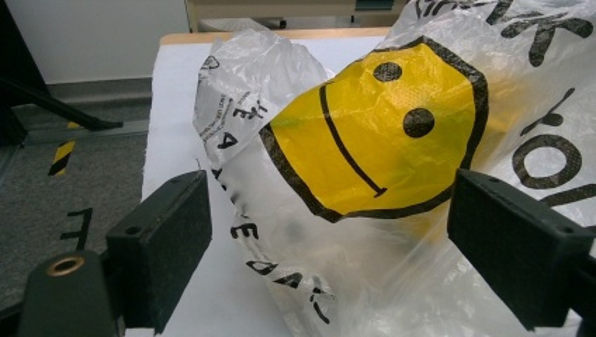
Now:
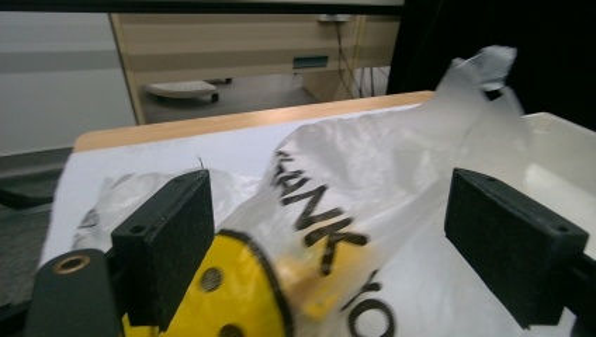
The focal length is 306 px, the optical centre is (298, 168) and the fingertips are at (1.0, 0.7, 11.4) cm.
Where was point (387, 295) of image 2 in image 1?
[567, 132]
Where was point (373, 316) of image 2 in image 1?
[547, 154]
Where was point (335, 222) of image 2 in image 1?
[539, 18]
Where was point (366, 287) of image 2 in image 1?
[546, 117]
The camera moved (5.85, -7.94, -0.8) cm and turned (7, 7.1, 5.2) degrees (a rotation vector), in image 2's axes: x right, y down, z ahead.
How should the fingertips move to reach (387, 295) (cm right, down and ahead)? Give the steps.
In image 1: (567, 132)
Lens distortion: small
With the camera's turn undone = (567, 132) rotated by (-7, -7.1, -5.2) degrees = (502, 151)
Parallax in y = 151 - 295 = -144 px
Pixels from centre = 151 - 168 = -17 px
Depth = (focal length * move down - pixels from centre * move ahead) / parallax = (306 * (-7.94) - (-17) * (-0.8)) / (-144) = (-2429.64 - 13.6) / (-144) = -2443.24 / (-144) = 17.0 cm
Right of the camera = (x - centre x) * depth / focal length = (387 - 298) * 17.0 / 306 = 4.9 cm
Down from the camera = (y - centre y) * depth / focal length = (295 - 168) * 17.0 / 306 = 7.1 cm
From the fingertips = (right, down, depth) - fingertips = (4.9, 7.1, 17.0) - (1.0, 0.7, 11.4) = (3.9, 6.4, 5.6) cm
Between the fingers? no
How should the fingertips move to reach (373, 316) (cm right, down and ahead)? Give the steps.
In image 1: (547, 154)
Lens distortion: small
With the camera's turn undone = (547, 154) rotated by (-7, -7.1, -5.2) degrees = (489, 172)
Parallax in y = 172 - 316 = -144 px
Pixels from centre = 172 - 168 = 4 px
Depth = (focal length * move down - pixels from centre * move ahead) / parallax = (306 * (-7.94) - 4 * (-0.8)) / (-144) = (-2429.64 - (-3.2)) / (-144) = -2426.44 / (-144) = 16.9 cm
Right of the camera = (x - centre x) * depth / focal length = (373 - 298) * 16.9 / 306 = 4.1 cm
Down from the camera = (y - centre y) * depth / focal length = (316 - 168) * 16.9 / 306 = 8.2 cm
From the fingertips = (right, down, depth) - fingertips = (4.1, 8.2, 16.9) - (1.0, 0.7, 11.4) = (3.1, 7.5, 5.5) cm
Between the fingers? no
